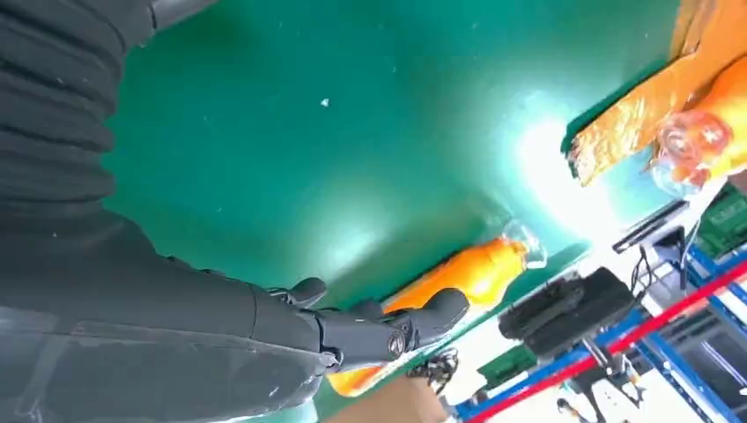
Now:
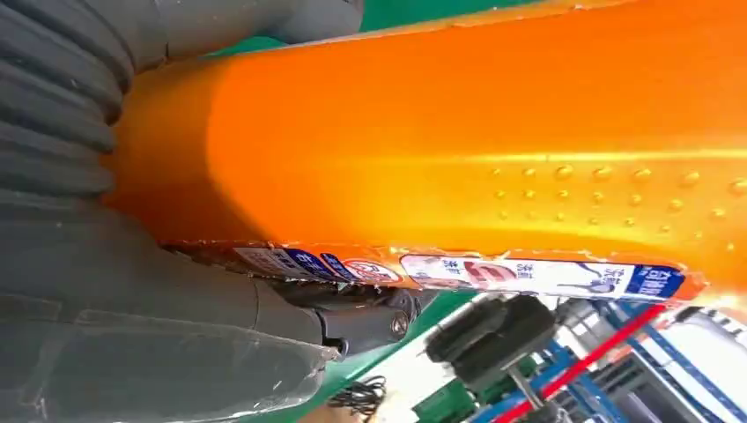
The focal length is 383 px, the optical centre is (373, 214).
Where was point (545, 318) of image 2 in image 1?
[622, 296]
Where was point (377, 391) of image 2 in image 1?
[450, 362]
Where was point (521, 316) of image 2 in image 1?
[595, 296]
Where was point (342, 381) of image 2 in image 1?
[420, 356]
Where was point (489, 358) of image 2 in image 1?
[562, 334]
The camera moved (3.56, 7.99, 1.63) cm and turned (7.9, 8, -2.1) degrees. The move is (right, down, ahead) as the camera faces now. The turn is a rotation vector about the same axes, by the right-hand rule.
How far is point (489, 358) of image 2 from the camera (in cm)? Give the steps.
Same point in image 1: (562, 334)
Lens distortion: small
Corrected for the turn = (562, 334) rotated by (-7.9, -8, 2.1) degrees = (502, 392)
Parallax in y = 392 - 358 = 34 px
Pixels from centre = 392 - 214 = 178 px
Depth = (focal length * move down - pixels from centre * move ahead) / parallax = (383 * 7.99 - 178 * 1.63) / 34 = (3060.17 - 290.14) / 34 = 2770.03 / 34 = 81.5 cm
